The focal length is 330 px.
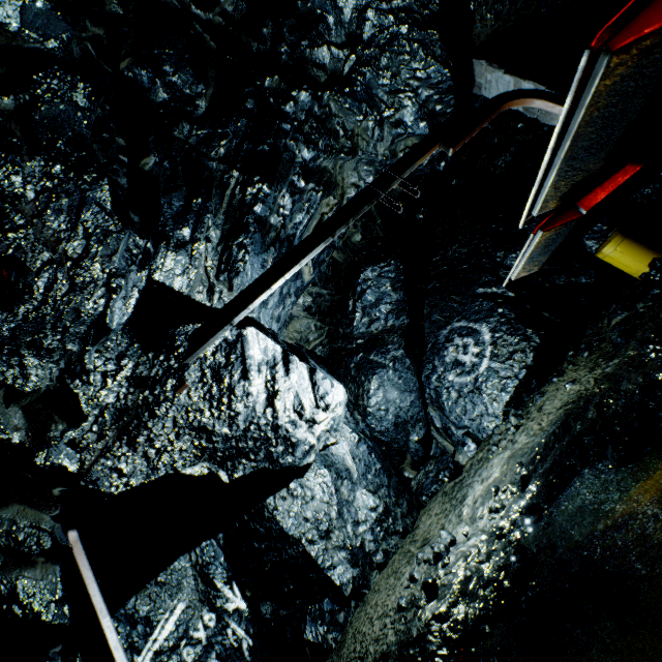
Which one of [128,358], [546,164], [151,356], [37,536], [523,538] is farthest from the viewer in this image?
[523,538]

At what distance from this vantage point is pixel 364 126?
5.87 m

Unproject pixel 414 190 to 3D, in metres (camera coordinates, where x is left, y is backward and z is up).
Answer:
(-2.39, -9.52, 4.03)

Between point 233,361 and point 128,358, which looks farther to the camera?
point 233,361

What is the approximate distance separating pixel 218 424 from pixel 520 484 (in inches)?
191

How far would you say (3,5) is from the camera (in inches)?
46.6

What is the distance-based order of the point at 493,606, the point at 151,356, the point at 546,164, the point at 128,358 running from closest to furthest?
the point at 546,164
the point at 128,358
the point at 151,356
the point at 493,606

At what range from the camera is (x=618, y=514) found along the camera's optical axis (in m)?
3.47

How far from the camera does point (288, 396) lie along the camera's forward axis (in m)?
5.22

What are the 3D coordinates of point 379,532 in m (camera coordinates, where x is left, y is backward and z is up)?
(-1.12, -7.72, -4.69)

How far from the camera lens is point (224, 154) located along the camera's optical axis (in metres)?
4.49

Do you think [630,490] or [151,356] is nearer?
[151,356]

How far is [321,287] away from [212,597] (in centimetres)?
715

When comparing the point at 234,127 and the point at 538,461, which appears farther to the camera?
the point at 538,461

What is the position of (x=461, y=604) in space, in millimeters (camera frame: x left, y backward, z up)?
(-1688, -4270, -3529)

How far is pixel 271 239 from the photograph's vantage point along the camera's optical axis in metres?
5.69

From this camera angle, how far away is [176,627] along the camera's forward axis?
5.34 metres

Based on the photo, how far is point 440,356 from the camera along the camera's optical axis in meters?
10.2

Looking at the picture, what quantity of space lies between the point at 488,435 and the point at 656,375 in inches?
185

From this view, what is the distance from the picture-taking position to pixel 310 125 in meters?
5.24

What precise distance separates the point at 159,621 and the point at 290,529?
8.27 feet

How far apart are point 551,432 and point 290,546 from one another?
5.45m

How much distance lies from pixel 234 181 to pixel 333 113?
7.12 ft
